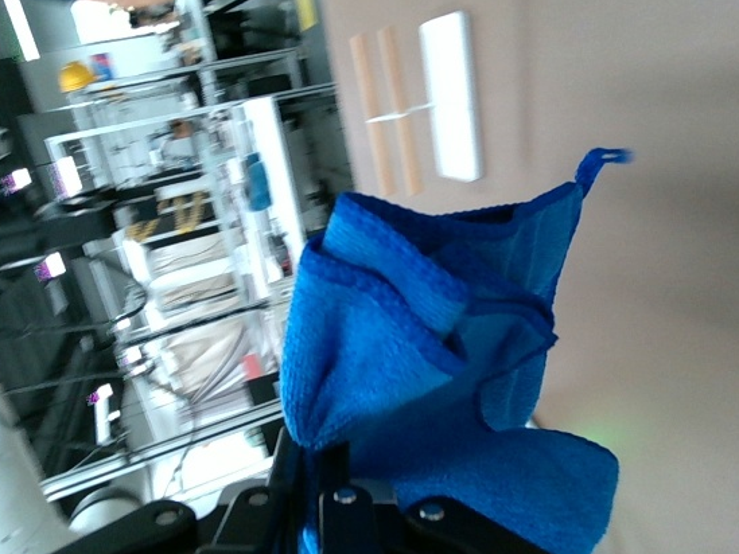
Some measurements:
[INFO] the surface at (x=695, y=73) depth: 44.4 cm.
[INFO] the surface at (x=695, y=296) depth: 51.3 cm.
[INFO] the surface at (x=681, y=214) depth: 49.9 cm.
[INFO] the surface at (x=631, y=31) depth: 48.7 cm.
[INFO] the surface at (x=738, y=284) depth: 46.9 cm.
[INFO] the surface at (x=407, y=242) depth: 15.1 cm.
